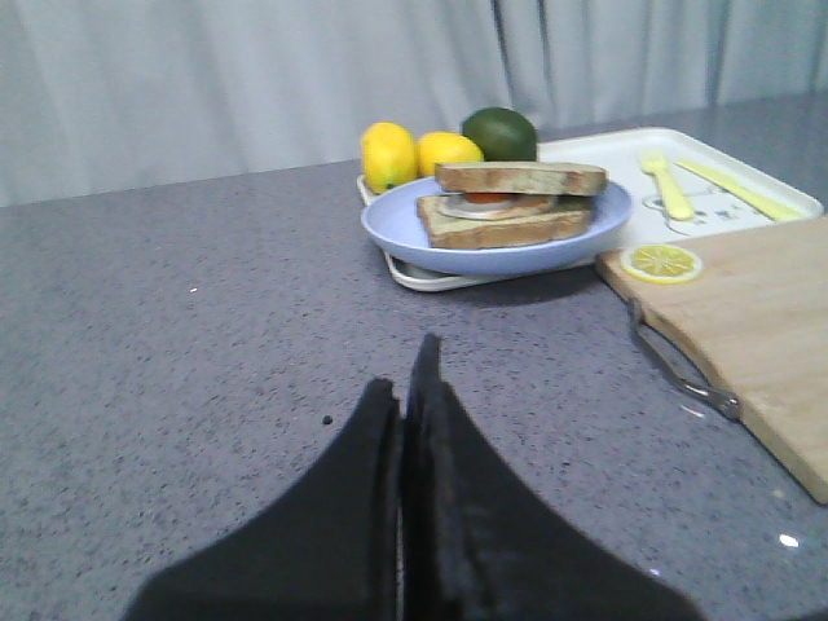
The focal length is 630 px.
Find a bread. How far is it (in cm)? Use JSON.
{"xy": [571, 216], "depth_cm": 50.8}
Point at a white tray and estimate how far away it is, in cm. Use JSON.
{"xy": [613, 152], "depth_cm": 73.2}
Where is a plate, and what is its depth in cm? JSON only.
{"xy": [392, 223], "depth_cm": 56.8}
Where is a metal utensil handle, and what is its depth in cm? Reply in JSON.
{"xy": [722, 400], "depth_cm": 35.4}
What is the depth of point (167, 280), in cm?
55.3
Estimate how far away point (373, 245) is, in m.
0.58
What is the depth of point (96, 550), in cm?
31.2
